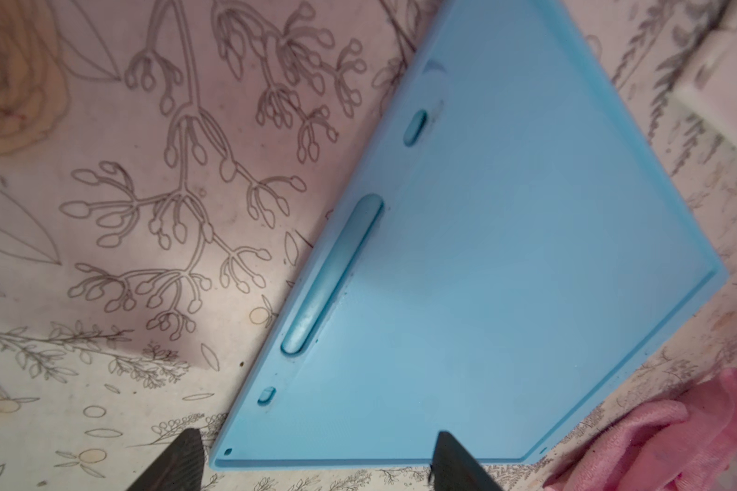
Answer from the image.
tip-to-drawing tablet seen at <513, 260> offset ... right: 8.1 cm, up: 2.8 cm, forward: 5.9 cm
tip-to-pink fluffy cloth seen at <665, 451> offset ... right: 32.5 cm, down: 19.5 cm, forward: 12.7 cm
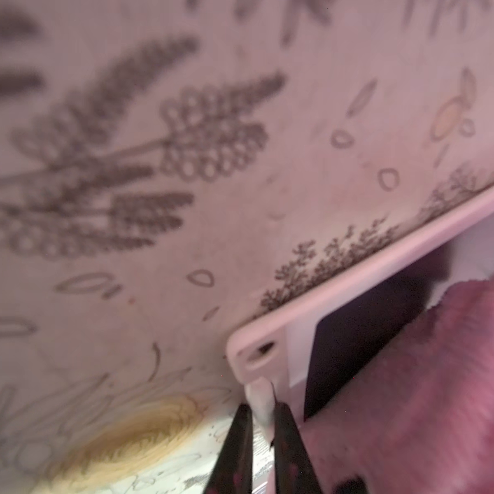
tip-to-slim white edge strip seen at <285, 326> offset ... right: 0.3 cm, up: 4.5 cm, back: 1.2 cm
